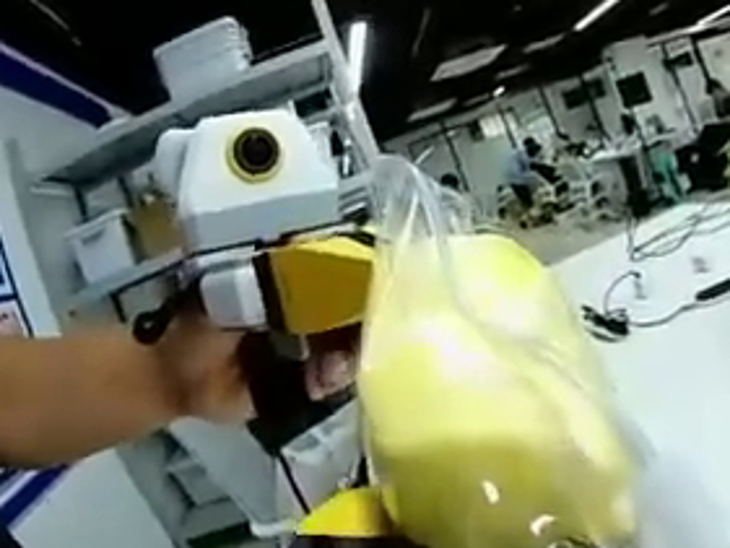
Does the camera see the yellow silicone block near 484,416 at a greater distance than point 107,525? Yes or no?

no

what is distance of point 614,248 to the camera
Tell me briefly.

Point 614,248 sits about 1.48 m away.

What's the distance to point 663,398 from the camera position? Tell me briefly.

Looks like 0.61 m.

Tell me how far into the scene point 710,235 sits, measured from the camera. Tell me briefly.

Approximately 1.16 m.

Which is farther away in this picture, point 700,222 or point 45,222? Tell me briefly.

I think point 45,222.

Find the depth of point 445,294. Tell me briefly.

It's about 0.10 m away.

